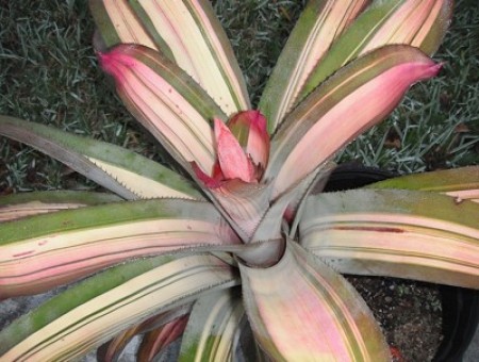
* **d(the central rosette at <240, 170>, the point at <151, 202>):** 11.7 cm.
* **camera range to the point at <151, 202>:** 105.3 cm.
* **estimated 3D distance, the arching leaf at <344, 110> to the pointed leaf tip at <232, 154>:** 14.9 cm.
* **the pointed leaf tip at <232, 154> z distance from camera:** 98.8 cm.
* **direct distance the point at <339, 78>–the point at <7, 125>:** 40.0 cm.
